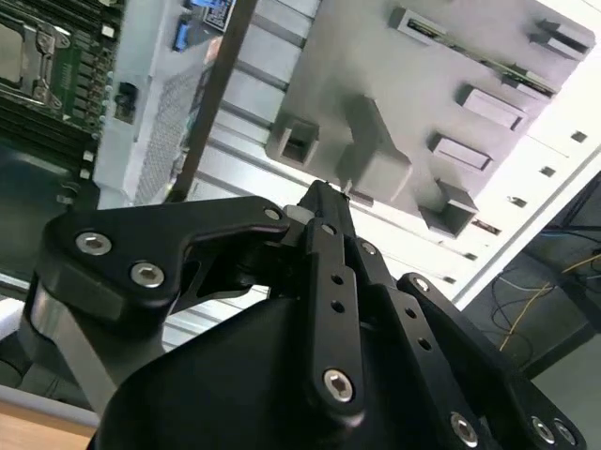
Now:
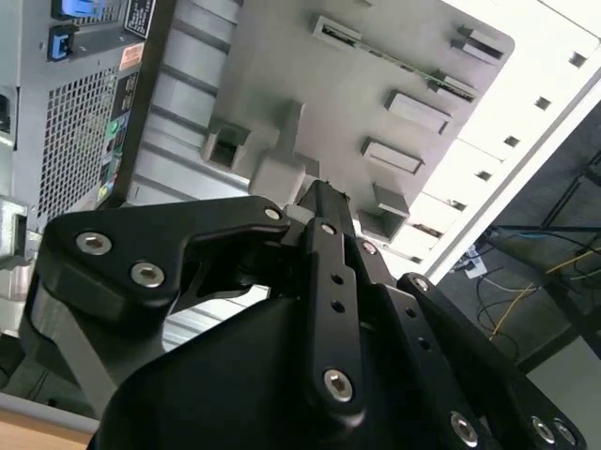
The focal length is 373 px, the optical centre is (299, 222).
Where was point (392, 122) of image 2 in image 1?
[464, 118]
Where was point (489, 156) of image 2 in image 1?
[555, 152]
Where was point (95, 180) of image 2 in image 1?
[167, 175]
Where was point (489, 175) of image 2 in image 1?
[553, 171]
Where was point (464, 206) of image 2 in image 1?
[525, 203]
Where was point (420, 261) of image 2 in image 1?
[475, 258]
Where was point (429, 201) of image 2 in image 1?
[490, 197]
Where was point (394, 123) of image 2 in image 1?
[467, 119]
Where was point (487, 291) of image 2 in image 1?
[503, 290]
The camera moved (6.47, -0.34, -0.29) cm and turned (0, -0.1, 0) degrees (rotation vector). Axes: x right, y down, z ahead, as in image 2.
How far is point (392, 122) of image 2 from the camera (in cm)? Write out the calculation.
Match in image 1: (464, 118)
Lens distortion: small
With the camera's turn undone = (464, 118) rotated by (0, 0.1, 0) degrees = (465, 118)
Shift in x = 465 - 392 = 73 px
Pixels from centre = 465 - 299 = 166 px
Depth = (focal length × move right - pixels from centre × move ahead) / shift = (373 × 6.47 - 166 × (-0.29)) / 73 = (2413.31 - (-48.14)) / 73 = 2461.45 / 73 = 33.7 cm
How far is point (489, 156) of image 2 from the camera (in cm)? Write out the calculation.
Match in image 1: (555, 152)
Lens distortion: small
With the camera's turn undone = (555, 152) rotated by (0, 0.1, 0) degrees = (556, 152)
Shift in x = 556 - 489 = 67 px
Pixels from centre = 556 - 299 = 257 px
Depth = (focal length × move right - pixels from centre × move ahead) / shift = (373 × 6.47 - 257 × (-0.29)) / 67 = (2413.31 - (-74.53)) / 67 = 2487.84 / 67 = 37.1 cm
